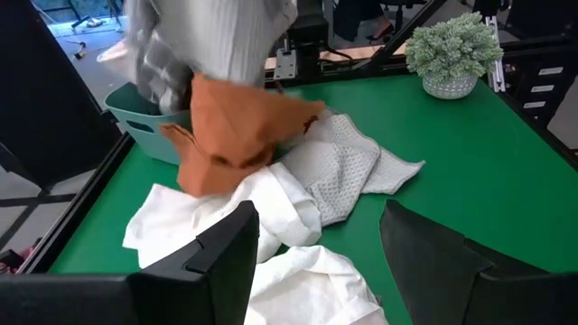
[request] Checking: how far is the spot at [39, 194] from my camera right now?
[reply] 177.2cm.
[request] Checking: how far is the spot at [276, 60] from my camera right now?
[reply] 73.7cm.
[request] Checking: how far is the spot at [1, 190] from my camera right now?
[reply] 186.3cm.
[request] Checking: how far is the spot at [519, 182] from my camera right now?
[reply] 38.7cm.
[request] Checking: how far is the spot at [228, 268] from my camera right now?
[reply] 6.9cm.
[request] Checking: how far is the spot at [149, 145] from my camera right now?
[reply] 49.3cm.
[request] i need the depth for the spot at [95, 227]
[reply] 42.6cm.
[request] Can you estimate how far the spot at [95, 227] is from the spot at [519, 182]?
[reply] 59.9cm.
